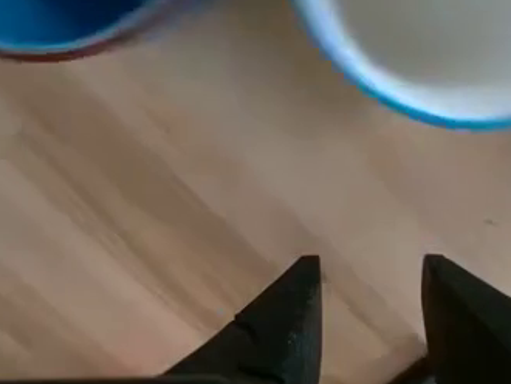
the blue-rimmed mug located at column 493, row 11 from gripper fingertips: 6.5cm
